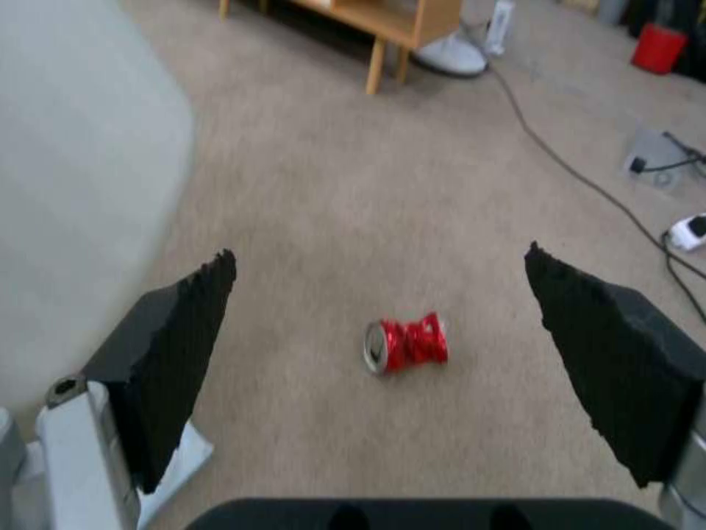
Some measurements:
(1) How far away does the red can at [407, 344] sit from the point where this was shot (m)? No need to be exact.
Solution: 0.50m
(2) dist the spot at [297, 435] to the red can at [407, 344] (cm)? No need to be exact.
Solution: 17cm
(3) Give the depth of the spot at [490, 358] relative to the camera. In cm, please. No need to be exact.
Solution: 56cm
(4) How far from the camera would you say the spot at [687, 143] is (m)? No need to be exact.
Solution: 1.33m
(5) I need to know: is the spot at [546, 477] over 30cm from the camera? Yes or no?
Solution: yes
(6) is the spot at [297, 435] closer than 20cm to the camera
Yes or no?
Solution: no
